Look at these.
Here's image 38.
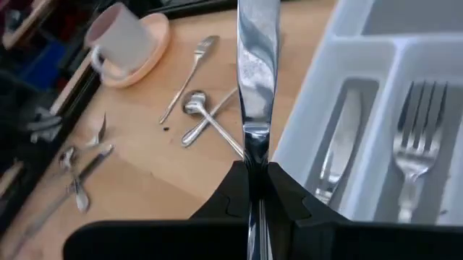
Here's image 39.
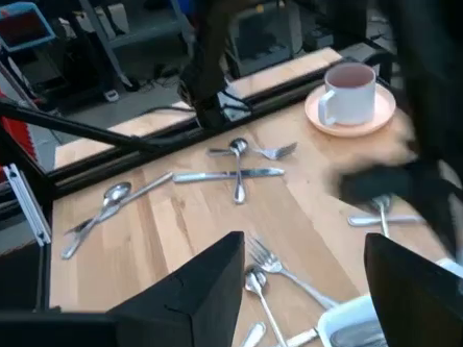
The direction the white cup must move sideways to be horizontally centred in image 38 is right.
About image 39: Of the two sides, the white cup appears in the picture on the right.
